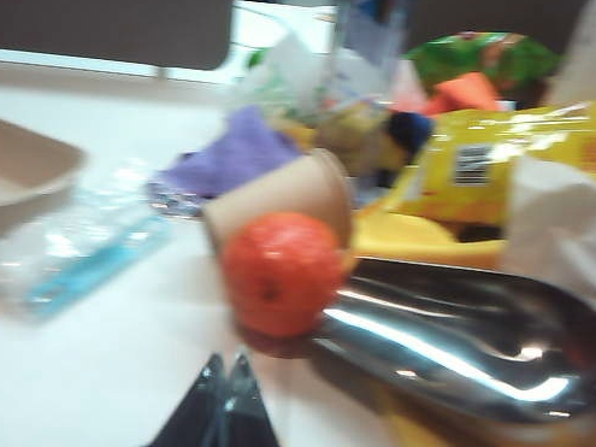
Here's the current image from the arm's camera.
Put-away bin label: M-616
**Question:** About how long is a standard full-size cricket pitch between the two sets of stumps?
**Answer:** About 20 metres (22 yards)

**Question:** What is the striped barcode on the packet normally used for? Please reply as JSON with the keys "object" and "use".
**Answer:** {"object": "barcode", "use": "scanning to identify a product"}

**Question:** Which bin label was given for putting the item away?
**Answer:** M-616

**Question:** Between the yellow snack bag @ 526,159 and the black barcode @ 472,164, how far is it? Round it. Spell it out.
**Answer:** four centimetres

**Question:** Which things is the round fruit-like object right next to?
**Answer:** It is next to a tipped-over brown cup and a shiny metal scoop.

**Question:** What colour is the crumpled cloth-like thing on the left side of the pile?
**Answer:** Purple

